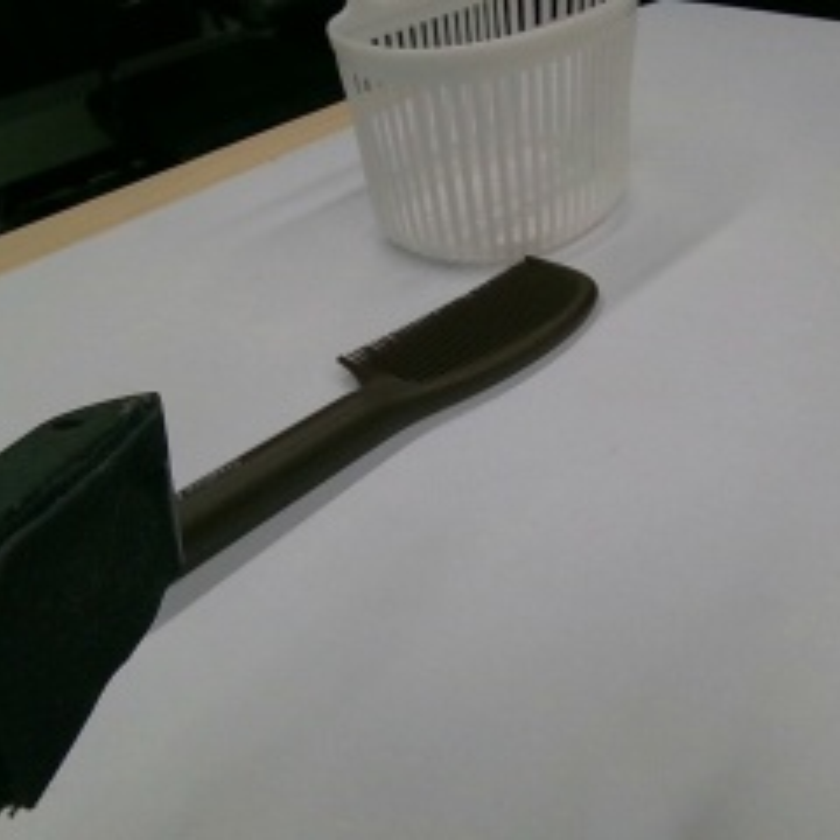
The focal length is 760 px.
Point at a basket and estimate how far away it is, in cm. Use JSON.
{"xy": [488, 78], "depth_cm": 27.4}
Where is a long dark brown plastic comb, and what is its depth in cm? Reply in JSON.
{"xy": [467, 344], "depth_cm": 27.9}
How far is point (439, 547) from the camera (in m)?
0.220
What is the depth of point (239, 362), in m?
0.295
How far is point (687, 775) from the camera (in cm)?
16.8
